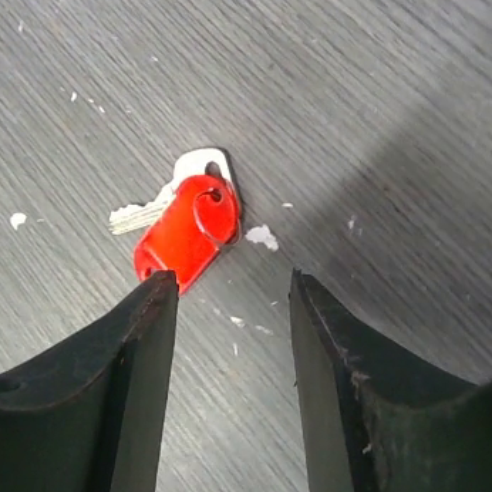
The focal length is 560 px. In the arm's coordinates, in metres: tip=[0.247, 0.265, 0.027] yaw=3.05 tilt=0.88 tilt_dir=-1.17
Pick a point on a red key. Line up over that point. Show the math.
Red key: at (201, 219)
Spot straight below the gripper: (259, 273)
Error right in the image ≈ -0.013 m
Error up in the image ≈ 0.017 m
Image right, in the arm's axes = (cos(yaw), sin(yaw)) = (cos(3.05), sin(3.05)) = (-0.996, 0.091)
Image up, in the arm's axes = (-sin(yaw), cos(yaw)) = (-0.091, -0.996)
Move = error right · image right + error up · image up = -0.013 · (-0.996, 0.091) + 0.017 · (-0.091, -0.996) = (0.011, -0.018) m
New position = tip + move = (0.247, 0.265) + (0.011, -0.018) = (0.258, 0.247) m
Length of the move = √(0.011² + (-0.018)²) = 0.021 m
Lined up before the move (within 0.02 m)? 0.021 ≥ 0.02, so no
